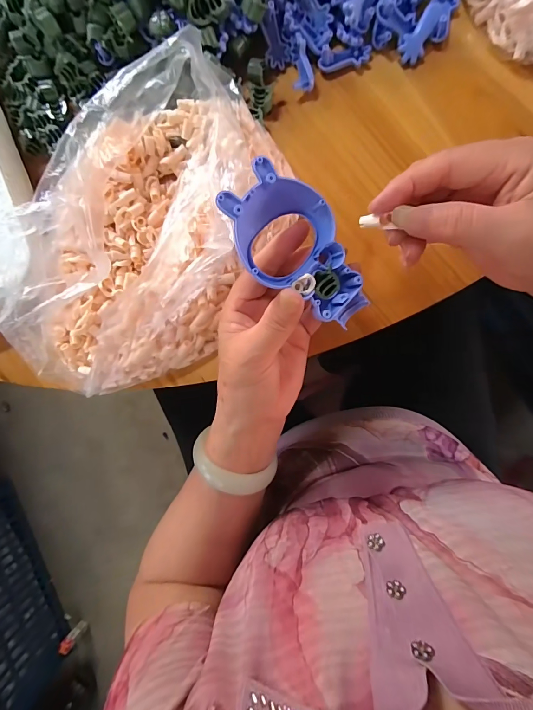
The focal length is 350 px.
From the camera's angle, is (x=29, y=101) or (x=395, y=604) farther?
(x=29, y=101)

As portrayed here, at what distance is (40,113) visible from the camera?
29.0cm

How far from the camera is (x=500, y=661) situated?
0.530ft

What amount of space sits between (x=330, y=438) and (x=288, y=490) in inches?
2.82

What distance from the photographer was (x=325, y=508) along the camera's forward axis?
0.271 metres

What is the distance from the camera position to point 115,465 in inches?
46.15

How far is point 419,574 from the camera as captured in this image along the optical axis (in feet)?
0.684

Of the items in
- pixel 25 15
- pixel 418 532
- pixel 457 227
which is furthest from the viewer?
pixel 25 15

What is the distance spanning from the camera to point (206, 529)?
10.96 inches

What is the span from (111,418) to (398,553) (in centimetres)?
109.4

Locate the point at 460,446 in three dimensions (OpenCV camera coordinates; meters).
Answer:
(0.216, 0.102, 0.385)

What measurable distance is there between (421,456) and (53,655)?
4.561 ft

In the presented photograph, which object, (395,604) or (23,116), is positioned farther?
(23,116)

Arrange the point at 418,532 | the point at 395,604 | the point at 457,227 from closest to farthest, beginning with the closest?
the point at 457,227
the point at 395,604
the point at 418,532

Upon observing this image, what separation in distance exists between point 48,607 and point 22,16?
149.8 cm

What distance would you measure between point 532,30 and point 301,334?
272 millimetres

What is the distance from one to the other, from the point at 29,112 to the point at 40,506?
1.298 metres

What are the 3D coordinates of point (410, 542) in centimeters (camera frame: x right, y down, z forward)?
(9.4, 12.3, 22.7)

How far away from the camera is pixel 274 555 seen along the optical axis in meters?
0.245

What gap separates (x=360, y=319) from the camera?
27.6 centimetres

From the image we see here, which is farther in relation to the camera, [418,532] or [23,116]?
[23,116]

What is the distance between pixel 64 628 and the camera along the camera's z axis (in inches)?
45.84

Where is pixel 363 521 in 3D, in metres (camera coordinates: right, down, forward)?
(0.070, 0.120, 0.249)
